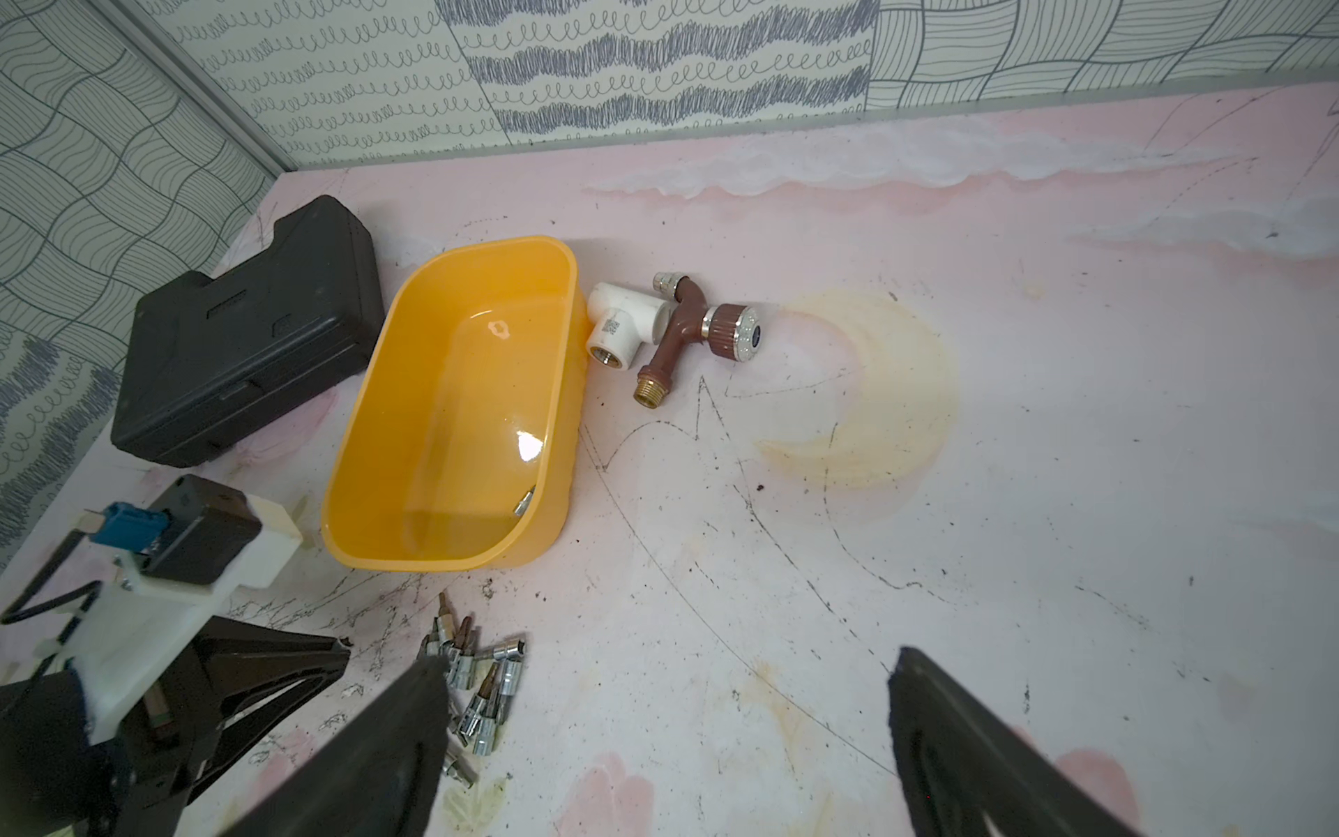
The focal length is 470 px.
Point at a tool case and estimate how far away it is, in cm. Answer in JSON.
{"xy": [244, 341], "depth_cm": 41.2}
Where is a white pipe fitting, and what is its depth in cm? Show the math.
Pixel: (630, 315)
Opposite edges: (592, 320), (660, 339)
Apparent size = sqrt((660 - 592)**2 + (339 - 320)**2) = 71 px
Real size ~ 5.6 cm
Distance from the camera = focal length * real size / apparent size = 470 * 5.6 / 71 = 37.1 cm
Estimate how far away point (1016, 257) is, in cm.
34.5
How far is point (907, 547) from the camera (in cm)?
28.1
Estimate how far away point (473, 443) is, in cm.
38.5
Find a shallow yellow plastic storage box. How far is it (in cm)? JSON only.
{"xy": [467, 411], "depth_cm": 40.0}
